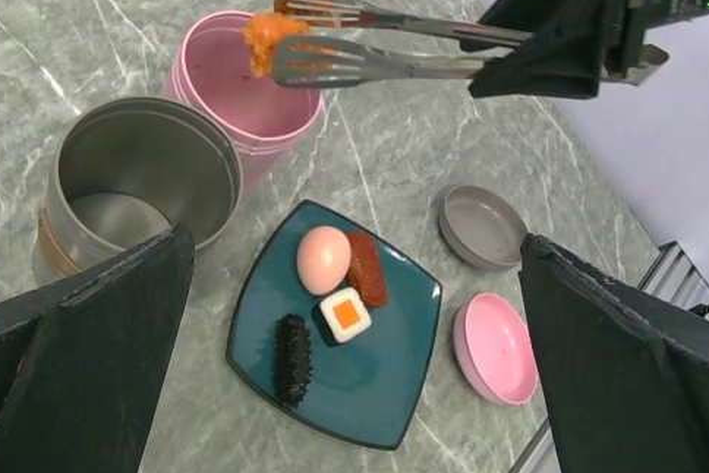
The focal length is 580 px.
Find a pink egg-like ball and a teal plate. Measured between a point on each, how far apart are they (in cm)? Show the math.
Pink egg-like ball: at (325, 245), depth ~ 49.4 cm
Teal plate: at (368, 378), depth ~ 49.9 cm
Offset in the image plane ~ 12.2 cm
Depth offset = 49.9 - 49.4 = 0.5 cm
Distance = sqrt(offset in the image plane**2 + depth offset**2) = sqrt(12.2**2 + 0.5**2) = 12.2 cm
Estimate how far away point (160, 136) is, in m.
0.380
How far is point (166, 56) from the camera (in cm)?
55.1
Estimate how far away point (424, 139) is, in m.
0.692
